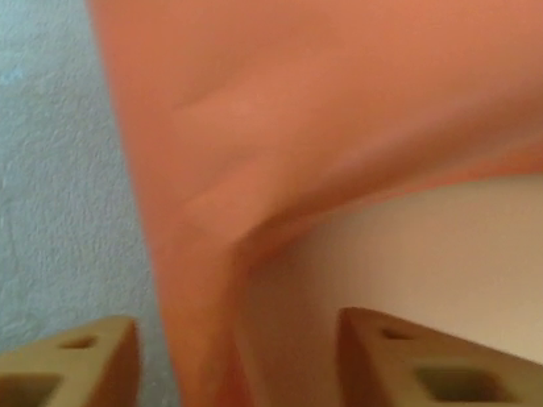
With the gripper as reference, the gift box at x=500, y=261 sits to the right.
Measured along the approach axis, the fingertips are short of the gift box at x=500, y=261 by 2.0 cm.
